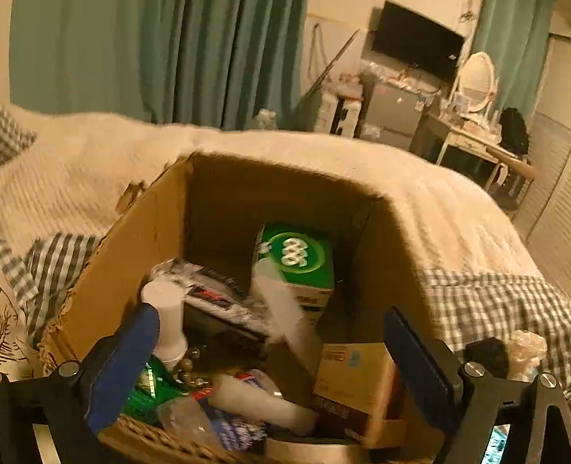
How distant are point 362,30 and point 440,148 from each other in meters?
1.010

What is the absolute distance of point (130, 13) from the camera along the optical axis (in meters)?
1.026

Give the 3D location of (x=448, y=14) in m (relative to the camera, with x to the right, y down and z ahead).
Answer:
(1.295, -1.660, 1.620)

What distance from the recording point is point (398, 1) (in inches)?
63.16

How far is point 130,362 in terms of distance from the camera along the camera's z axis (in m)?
0.083

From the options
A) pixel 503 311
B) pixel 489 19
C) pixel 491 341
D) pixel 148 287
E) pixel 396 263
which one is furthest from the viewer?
pixel 489 19

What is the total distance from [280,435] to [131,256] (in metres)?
0.172

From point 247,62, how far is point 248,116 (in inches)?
16.79

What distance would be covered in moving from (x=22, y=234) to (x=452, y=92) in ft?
8.374

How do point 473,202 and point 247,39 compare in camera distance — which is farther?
point 247,39

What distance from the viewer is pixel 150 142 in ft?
1.601

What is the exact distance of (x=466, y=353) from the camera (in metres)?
0.316

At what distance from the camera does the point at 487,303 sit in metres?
0.360

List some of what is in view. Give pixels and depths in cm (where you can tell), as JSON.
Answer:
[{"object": "checked blanket", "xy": [502, 310], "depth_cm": 34.7}, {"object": "cardboard box", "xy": [146, 242], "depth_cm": 23.3}, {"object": "white tube", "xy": [287, 320], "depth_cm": 25.5}, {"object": "dark bead bracelet", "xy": [190, 366]}, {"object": "green carton", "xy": [295, 259], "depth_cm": 29.5}]

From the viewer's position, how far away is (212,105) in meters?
2.105

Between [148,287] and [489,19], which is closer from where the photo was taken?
[148,287]

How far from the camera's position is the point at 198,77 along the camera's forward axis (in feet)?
6.476

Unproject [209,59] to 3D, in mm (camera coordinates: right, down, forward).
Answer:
(-541, -1257, 1881)
